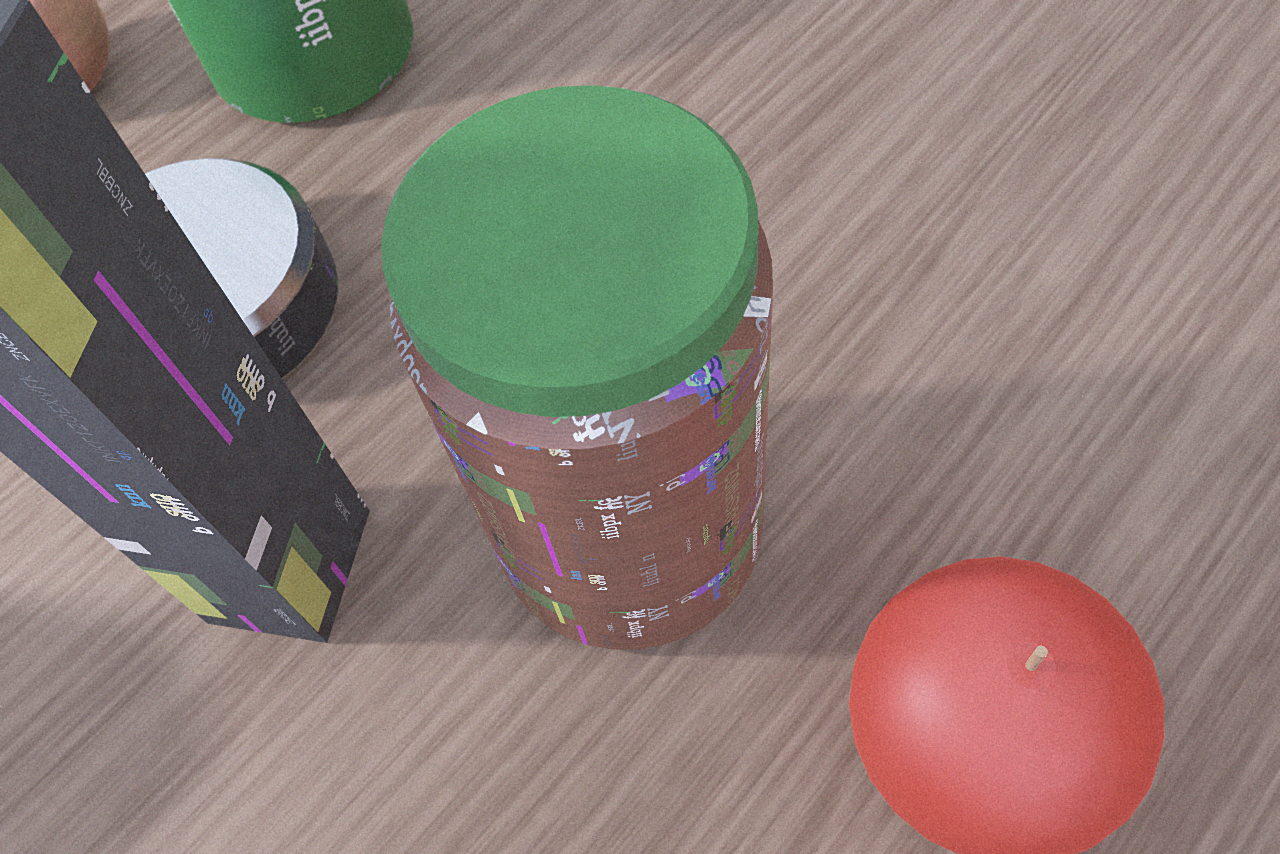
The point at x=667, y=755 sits 32.2 cm from the camera.
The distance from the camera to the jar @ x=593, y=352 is 21.0 cm.
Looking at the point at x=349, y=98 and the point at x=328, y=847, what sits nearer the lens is the point at x=328, y=847.
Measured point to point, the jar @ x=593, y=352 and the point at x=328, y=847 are 18.4 cm apart.
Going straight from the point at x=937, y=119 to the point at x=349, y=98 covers 22.0 cm.
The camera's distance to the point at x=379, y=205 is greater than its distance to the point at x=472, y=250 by 20.3 cm.
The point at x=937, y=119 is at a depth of 42.6 cm.
